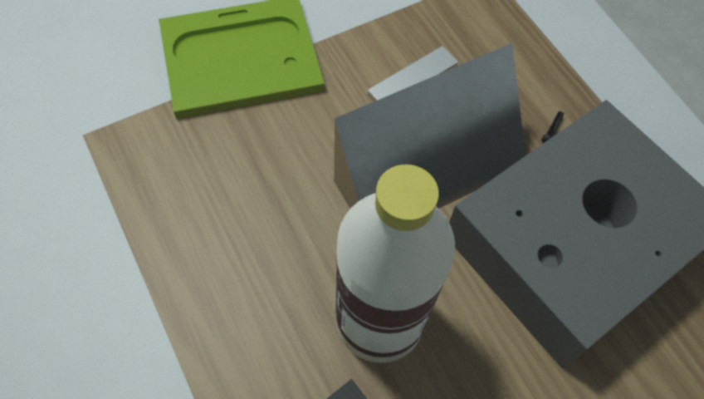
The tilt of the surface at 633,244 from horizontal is 0 deg.
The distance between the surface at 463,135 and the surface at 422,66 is 105 mm.
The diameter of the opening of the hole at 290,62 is 11 mm.
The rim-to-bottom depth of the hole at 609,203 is 45 mm.
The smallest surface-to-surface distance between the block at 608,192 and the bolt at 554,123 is 10 mm.
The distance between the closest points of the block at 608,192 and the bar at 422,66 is 121 mm.
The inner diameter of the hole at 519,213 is 6 mm.
